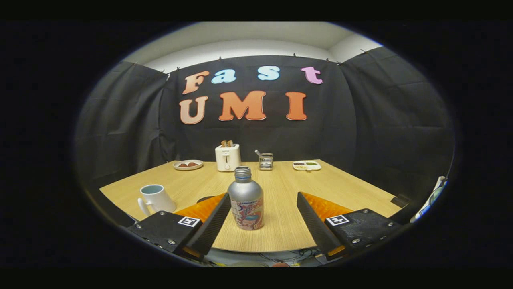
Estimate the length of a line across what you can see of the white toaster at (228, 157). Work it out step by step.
Actual size: about 11.9 cm
Edges: (215, 159), (240, 156)
Size in the image = sqrt((240 - 215)^2 + (159 - 156)^2) = 25 px
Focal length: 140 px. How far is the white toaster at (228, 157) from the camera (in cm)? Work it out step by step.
Depth = focal length * actual size / size in the image = 140 * 11.9 / 25 = 66.6 cm
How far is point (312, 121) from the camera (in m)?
0.87
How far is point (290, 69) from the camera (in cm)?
82.2
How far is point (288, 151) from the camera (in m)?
0.92
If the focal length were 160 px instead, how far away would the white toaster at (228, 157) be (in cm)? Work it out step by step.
Depth = focal length * actual size / size in the image = 160 * 11.9 / 25 = 76.2 cm
